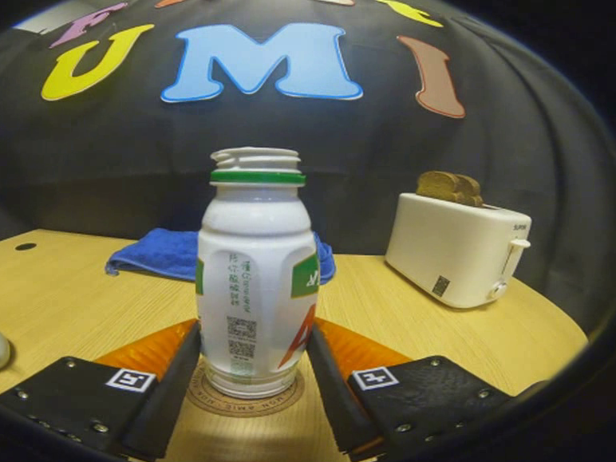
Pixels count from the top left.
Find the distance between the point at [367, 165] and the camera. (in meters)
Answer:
0.459 meters
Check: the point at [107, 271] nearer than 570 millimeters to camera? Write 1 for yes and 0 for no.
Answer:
1
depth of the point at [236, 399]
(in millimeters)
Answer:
121 millimeters
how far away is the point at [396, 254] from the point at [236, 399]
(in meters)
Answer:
0.343 meters
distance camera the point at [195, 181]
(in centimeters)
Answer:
44.1 centimeters
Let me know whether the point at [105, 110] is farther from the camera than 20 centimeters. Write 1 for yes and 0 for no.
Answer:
1
